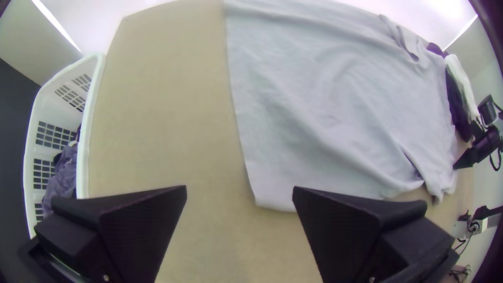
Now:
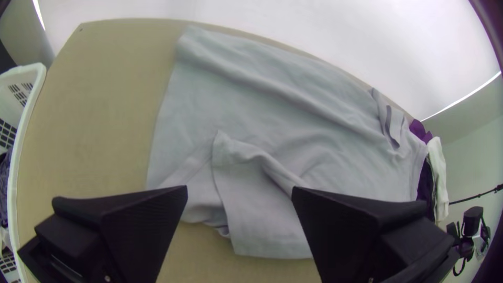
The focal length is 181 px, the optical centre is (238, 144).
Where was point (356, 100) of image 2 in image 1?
[368, 23]
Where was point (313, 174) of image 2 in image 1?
[351, 70]
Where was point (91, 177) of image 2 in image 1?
[181, 98]
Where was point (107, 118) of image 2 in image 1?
[185, 57]
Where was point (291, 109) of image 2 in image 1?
[320, 31]
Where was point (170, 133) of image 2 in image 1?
[240, 54]
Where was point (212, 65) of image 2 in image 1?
[254, 12]
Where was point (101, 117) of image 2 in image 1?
[179, 58]
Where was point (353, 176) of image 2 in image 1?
[384, 75]
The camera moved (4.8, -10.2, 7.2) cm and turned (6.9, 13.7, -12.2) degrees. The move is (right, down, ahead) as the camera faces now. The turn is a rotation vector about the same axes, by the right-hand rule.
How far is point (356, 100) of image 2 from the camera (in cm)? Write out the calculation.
Same point in image 1: (368, 23)
Lens distortion: too large to triangulate
Estimated depth ~ 32.8 cm
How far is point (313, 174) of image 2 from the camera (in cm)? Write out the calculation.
Same point in image 1: (351, 70)
Lens distortion: too large to triangulate
Estimated depth ~ 24.0 cm
